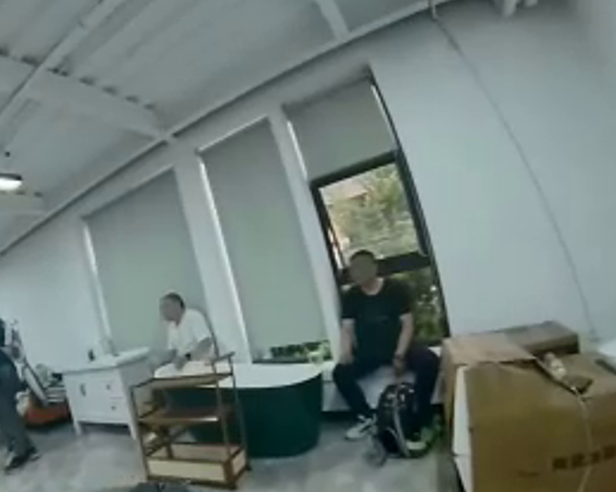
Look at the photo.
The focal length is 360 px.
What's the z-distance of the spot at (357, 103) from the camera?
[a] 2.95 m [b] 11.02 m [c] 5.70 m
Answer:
[a]
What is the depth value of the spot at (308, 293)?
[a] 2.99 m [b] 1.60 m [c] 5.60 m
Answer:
[a]
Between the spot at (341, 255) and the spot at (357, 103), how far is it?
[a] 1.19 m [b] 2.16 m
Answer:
[a]
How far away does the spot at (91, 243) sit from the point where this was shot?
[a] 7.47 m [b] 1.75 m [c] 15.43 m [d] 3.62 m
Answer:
[d]
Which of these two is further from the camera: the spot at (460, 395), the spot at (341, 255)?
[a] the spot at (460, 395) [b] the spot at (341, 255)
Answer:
[b]
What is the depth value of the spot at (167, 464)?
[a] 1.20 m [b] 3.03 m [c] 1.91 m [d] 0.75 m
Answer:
[c]
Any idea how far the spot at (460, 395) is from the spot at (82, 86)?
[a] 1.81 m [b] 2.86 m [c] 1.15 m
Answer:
[b]
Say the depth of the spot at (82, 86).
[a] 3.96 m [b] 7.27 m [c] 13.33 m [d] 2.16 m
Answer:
[d]
